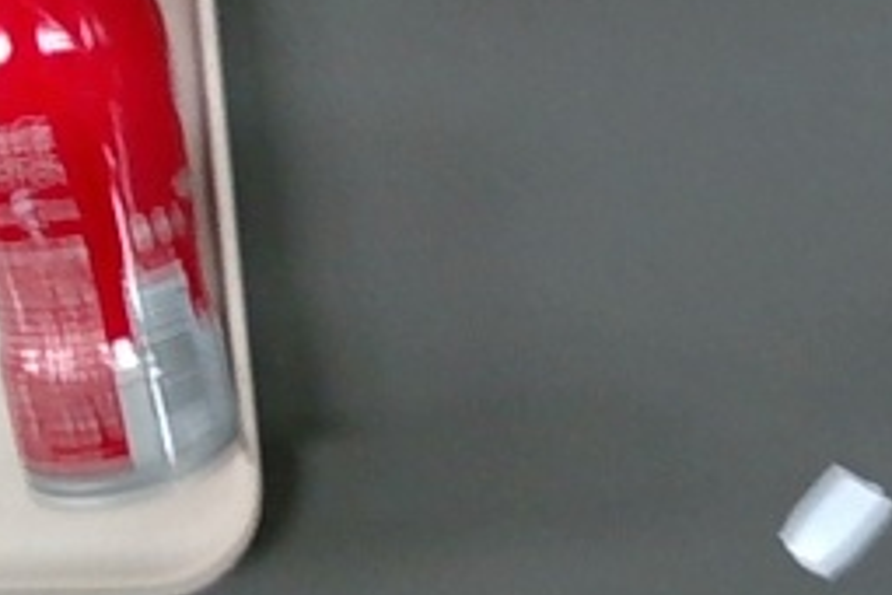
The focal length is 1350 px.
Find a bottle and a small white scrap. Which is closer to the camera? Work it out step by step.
Bottle: at (71, 152), depth ≈ 30.2 cm
Small white scrap: at (830, 526), depth ≈ 37.8 cm
Comparison: 30.2 < 37.8
Closer: bottle
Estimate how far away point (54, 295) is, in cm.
30.8
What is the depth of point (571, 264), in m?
0.359
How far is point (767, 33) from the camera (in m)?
0.346
